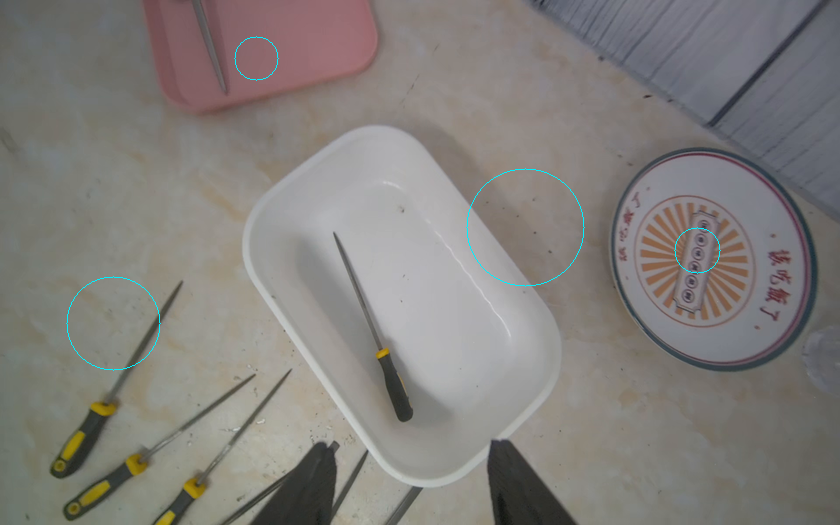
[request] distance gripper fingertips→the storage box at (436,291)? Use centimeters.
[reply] 18.7
